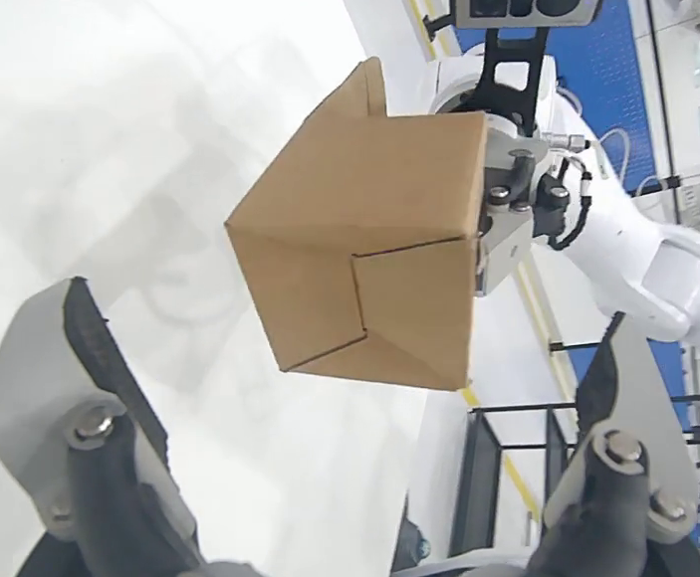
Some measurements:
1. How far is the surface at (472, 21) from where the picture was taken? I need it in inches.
I'd estimate 8.5 inches.
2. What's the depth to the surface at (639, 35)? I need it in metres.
About 2.417 metres from the camera.
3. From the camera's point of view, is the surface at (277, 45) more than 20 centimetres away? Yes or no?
yes
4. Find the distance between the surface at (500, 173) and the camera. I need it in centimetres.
Roughly 22.7 centimetres.
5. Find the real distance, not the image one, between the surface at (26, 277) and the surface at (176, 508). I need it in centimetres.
I'd say 20.2 centimetres.
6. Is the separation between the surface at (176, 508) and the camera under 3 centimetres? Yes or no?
no
